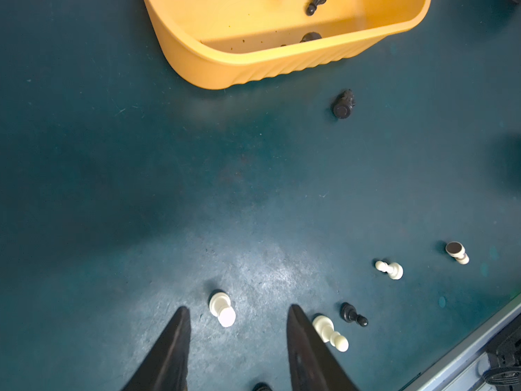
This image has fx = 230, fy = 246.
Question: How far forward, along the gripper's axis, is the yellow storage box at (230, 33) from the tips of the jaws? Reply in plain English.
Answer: Projected onto the approach axis, the distance from the fingertips to the yellow storage box at (230, 33) comes to 7.1 inches.

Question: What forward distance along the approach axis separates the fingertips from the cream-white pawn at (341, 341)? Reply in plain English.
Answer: Measured along the approach axis, the fingertips are short of the cream-white pawn at (341, 341) by 2.2 inches.

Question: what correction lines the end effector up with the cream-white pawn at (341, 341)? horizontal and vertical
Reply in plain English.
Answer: The lateral and vertical move bringing the gripper in line with the cream-white pawn at (341, 341) is 3.3 inches to the right and 4.0 inches down.

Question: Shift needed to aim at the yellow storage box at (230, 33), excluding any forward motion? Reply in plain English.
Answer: In the wrist camera view, aligning the jaws with the yellow storage box at (230, 33) takes a move of 0.3 inches to the left and 4.4 inches up.

